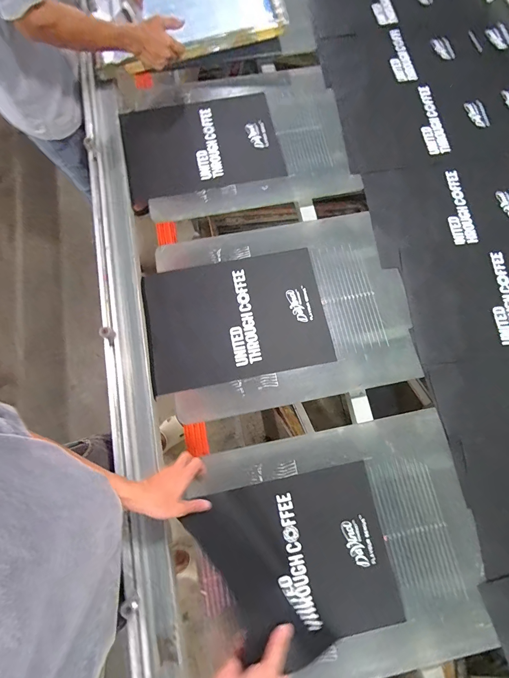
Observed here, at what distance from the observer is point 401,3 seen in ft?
3.551

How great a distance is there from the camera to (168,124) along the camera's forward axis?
944 mm

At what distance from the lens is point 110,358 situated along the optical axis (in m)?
0.694

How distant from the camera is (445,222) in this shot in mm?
805

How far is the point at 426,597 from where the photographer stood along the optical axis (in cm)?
59.8

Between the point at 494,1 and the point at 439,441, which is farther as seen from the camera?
the point at 494,1

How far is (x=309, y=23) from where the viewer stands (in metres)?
1.029

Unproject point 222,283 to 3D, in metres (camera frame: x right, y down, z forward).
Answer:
(-0.079, -0.137, 0.760)

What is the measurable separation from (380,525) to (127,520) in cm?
50.6

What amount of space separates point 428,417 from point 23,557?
72.2 cm

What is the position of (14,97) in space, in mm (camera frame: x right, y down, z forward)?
(-613, -619, 786)

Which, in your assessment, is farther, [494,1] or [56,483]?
[494,1]

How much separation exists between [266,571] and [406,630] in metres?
0.284

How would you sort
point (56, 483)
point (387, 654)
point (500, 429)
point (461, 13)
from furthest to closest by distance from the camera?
1. point (461, 13)
2. point (500, 429)
3. point (387, 654)
4. point (56, 483)

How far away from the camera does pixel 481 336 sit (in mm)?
727

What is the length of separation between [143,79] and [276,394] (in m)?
1.103

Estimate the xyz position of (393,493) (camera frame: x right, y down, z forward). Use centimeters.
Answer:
(29.0, 32.1, 64.1)

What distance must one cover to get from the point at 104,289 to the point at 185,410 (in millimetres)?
350

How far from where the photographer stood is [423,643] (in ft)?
1.901

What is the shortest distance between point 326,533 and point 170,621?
1.123 feet

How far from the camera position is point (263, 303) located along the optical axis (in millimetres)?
748

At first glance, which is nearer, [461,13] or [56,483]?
[56,483]

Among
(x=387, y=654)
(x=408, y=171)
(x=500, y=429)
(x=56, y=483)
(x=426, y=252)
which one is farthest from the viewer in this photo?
(x=408, y=171)
